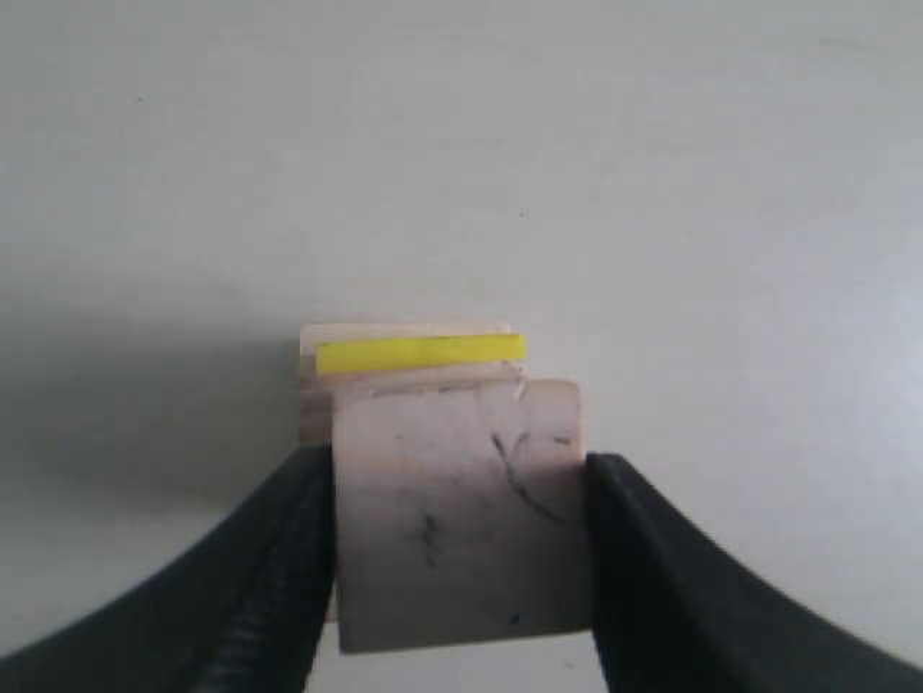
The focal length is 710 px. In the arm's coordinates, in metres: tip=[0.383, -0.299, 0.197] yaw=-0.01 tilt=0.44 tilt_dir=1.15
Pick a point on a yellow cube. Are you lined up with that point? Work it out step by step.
Yellow cube: at (418, 355)
Going straight down, the gripper lands at: (468, 503)
Error right in the image ≈ 0.002 m
Error up in the image ≈ 0.024 m
Image right, in the arm's axes = (cos(yaw), sin(yaw)) = (cos(-0.01), sin(-0.01)) = (1.000, -0.010)
Image up, in the arm's axes = (-sin(yaw), cos(yaw)) = (0.010, 1.000)
Move = error right · image right + error up · image up = 0.002 · (1.000, -0.010) + 0.024 · (0.010, 1.000) = (0.002, 0.024) m
Goal = tip + move = (0.383, -0.299) + (0.002, 0.024) = (0.385, -0.275) m
Length of the move = √(0.002² + 0.024²) = 0.024 m
Lined up (within 0.02 m)? 0.024 ≥ 0.02, so no
